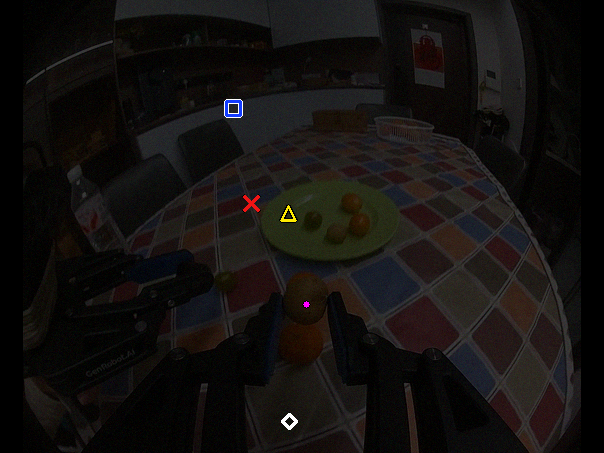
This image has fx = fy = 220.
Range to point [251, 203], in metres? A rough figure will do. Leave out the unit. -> 0.43
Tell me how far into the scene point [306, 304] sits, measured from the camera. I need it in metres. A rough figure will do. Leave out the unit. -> 0.11
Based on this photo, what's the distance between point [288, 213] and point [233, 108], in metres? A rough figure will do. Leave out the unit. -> 1.26
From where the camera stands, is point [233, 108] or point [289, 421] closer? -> point [289, 421]
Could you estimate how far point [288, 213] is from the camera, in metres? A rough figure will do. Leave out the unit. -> 0.37
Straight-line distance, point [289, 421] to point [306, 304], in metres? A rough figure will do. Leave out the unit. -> 0.12
